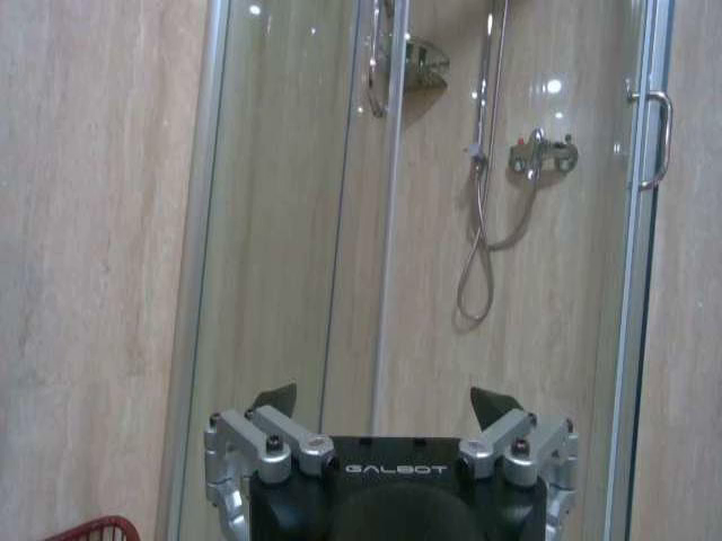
- Estimate the camera's range to the spot at pixel (621, 170). Report lengths in m. Answer in JSON.
- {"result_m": 0.839}
- Find how much deeper the spot at pixel (236, 276) is than the spot at pixel (47, 90) in this image. Report lengths in m. Answer in JSON.
- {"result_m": 0.269}
- For the spot at pixel (687, 104) and the spot at pixel (167, 255), which is farther from the camera? Answer in JSON.
- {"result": "spot at pixel (687, 104)"}
- what is distance of the spot at pixel (586, 207) to the camera
Report lengths in m. Answer in JSON.
- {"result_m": 1.188}
- Depth reading at the spot at pixel (72, 285) in m? Answer in JSON.
- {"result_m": 0.646}
- How far are the spot at pixel (236, 276) and the spot at pixel (586, 207) from each other in m? Answer in JSON.
- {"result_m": 1.080}
- Please give distance of the spot at pixel (621, 170) from the spot at pixel (72, 285). Report lengths in m. Answer in JSON.
- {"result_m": 1.137}
